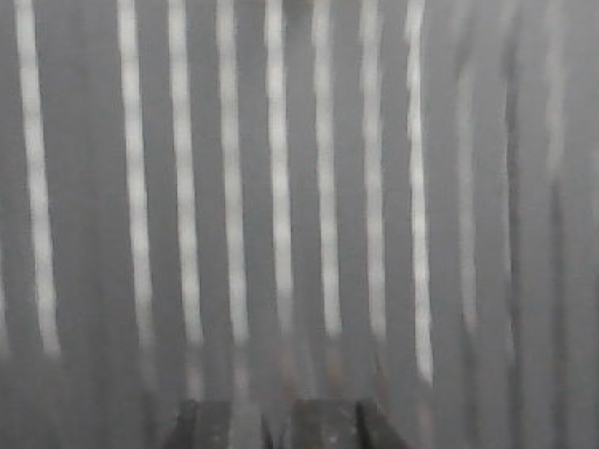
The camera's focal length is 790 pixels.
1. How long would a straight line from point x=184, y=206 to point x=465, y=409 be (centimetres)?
12.1 centimetres
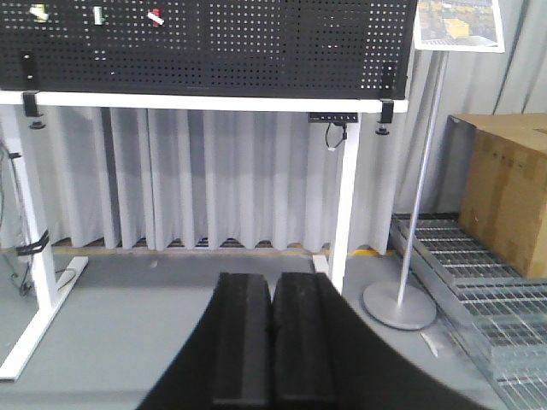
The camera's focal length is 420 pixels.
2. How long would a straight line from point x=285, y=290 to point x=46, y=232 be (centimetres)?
158.9 centimetres
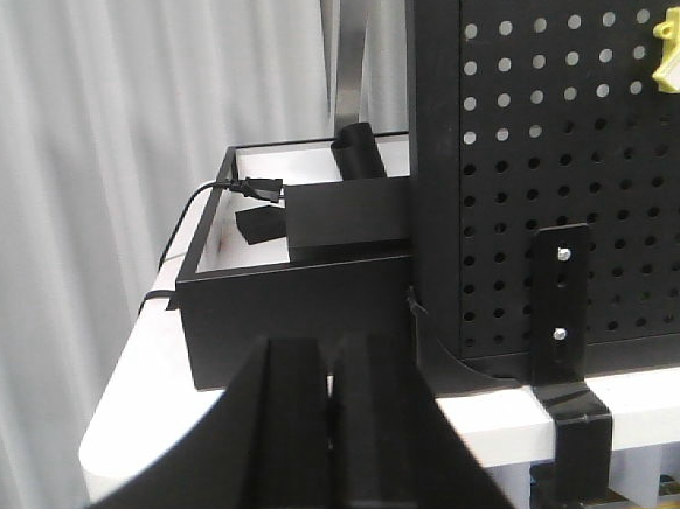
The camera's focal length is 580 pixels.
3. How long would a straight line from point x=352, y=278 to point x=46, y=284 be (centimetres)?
87.9 centimetres
